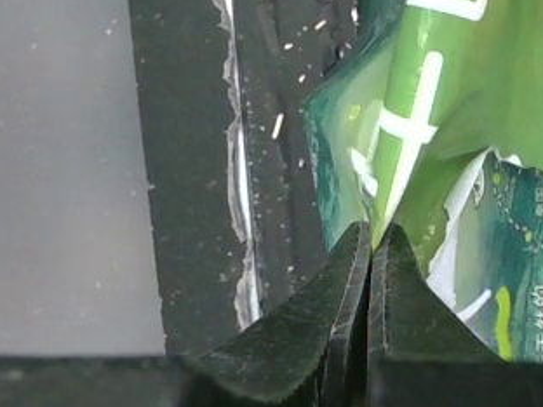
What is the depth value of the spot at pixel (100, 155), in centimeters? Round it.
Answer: 37 centimeters
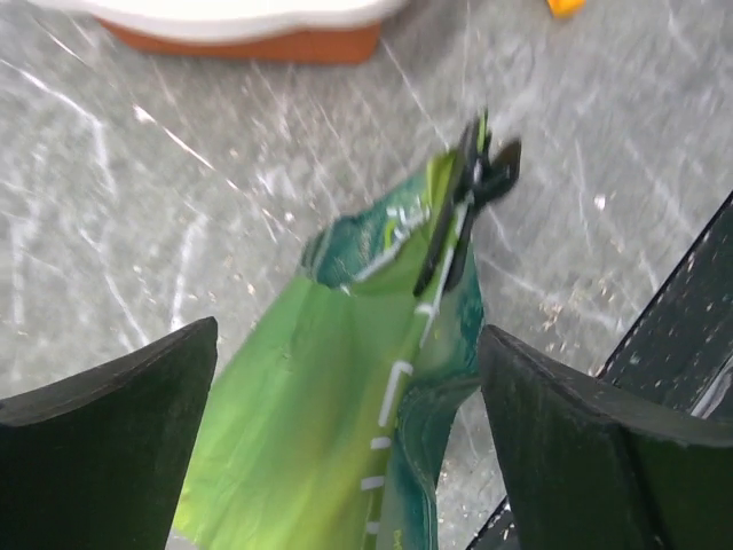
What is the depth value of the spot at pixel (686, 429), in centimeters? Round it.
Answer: 7 centimeters
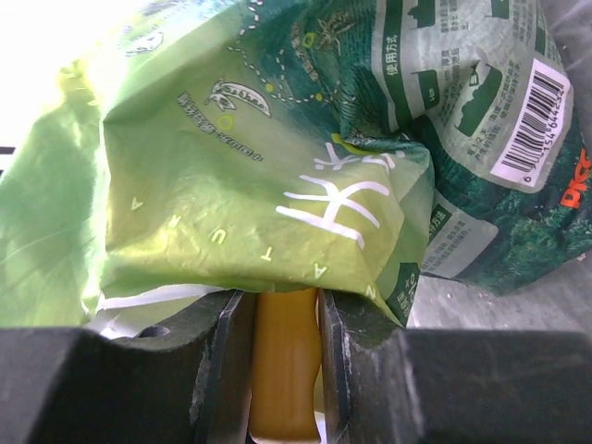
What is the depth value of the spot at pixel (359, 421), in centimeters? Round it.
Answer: 6 centimeters
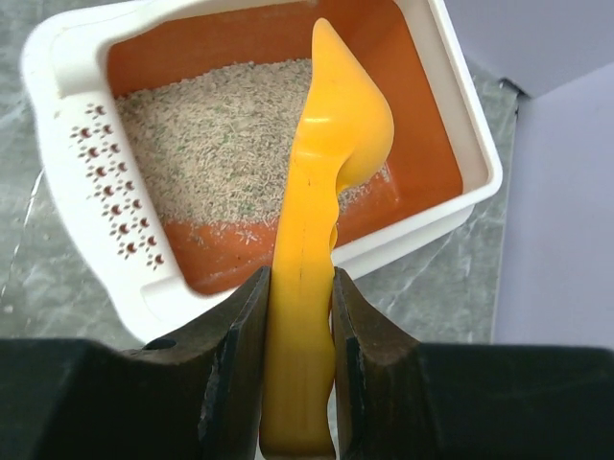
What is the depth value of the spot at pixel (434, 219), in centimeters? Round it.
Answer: 33 centimeters
